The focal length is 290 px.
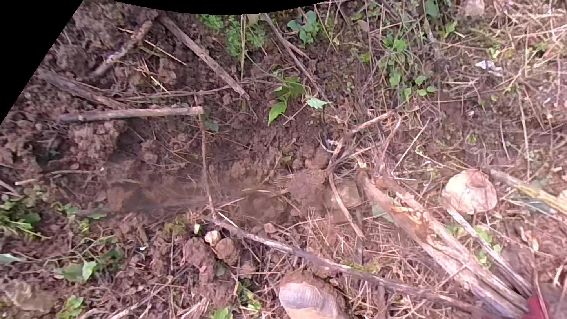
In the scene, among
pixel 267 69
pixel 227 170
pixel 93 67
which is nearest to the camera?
pixel 93 67

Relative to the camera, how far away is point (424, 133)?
52.4 cm

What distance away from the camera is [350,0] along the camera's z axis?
1.411 feet

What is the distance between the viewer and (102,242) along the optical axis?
410 millimetres

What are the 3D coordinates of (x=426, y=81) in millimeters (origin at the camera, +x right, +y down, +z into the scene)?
(250, -137, 501)

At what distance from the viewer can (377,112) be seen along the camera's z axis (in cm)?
48.3

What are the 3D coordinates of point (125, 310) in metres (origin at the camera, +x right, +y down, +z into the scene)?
(-0.234, 0.224, 0.423)

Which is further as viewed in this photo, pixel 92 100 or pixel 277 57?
pixel 277 57

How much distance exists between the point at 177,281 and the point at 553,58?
76.0cm

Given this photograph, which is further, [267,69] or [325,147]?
[325,147]

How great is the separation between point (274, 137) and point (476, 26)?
0.407m

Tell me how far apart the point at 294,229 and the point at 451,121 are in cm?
35.2

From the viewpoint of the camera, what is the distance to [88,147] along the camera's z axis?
364mm

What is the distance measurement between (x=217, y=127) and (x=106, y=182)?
0.552 ft

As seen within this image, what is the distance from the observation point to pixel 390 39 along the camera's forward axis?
45.2 cm

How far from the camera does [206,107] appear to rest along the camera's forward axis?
426 mm

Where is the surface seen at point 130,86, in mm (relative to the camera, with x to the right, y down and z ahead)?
(-201, -95, 375)

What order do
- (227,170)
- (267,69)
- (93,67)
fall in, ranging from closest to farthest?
1. (93,67)
2. (267,69)
3. (227,170)

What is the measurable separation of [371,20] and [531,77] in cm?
32.4

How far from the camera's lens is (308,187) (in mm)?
457

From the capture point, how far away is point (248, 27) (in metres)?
0.400

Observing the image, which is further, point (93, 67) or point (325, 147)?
point (325, 147)

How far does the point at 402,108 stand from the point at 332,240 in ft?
0.861
